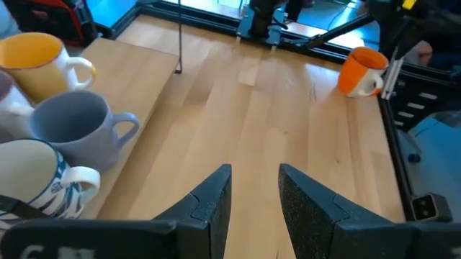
<question>In a left-right mirrored copy of this photo, which side shows the handle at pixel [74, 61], left or right?</question>
<answer>right</answer>
<question>First claim: the blue mug at pixel [42, 191] is nearer the camera than the yellower mug at pixel [36, 60]. Second claim: the yellower mug at pixel [36, 60] is nearer the camera than the blue mug at pixel [42, 191]. Which is true, the second claim or the first claim?</question>
<answer>the first claim</answer>
<question>Compared with the blue mug at pixel [42, 191], does the handle need the focus ring turned more toward minimum focus?</question>
<answer>no</answer>
<question>Would you be wrong to say the yellower mug at pixel [36, 60] is in neither the centre nor the right of the picture?</question>
<answer>no</answer>
